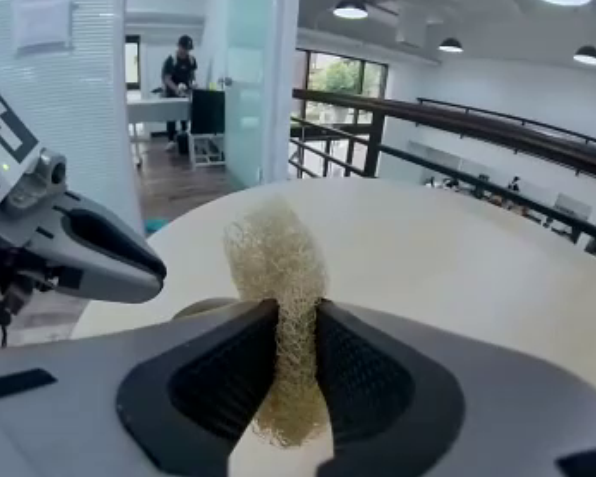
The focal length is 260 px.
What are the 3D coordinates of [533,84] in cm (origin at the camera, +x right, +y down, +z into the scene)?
(520.0, -296.8, 373.7)

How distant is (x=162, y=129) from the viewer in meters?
3.744

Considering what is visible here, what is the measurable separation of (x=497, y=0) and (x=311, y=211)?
6.495m

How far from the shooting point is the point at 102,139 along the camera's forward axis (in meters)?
1.159

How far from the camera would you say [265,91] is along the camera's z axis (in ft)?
4.924

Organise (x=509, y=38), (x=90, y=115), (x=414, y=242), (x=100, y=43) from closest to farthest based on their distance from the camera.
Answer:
(x=414, y=242), (x=100, y=43), (x=90, y=115), (x=509, y=38)

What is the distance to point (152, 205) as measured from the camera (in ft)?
6.904

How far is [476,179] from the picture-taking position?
0.848 meters

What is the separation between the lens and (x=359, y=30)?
12.970 feet

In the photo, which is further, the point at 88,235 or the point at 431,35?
the point at 431,35

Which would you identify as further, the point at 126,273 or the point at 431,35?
the point at 431,35

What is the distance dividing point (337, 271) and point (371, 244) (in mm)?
112

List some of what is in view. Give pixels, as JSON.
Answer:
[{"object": "yellowish mesh scrubber", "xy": [282, 258]}]

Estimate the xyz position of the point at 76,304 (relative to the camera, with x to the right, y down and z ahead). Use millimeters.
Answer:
(-1109, 399, 1111)

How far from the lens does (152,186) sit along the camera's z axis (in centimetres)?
238.8

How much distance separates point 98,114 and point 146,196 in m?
1.206

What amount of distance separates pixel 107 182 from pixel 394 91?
6.972 m

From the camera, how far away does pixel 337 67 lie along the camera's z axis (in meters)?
5.248
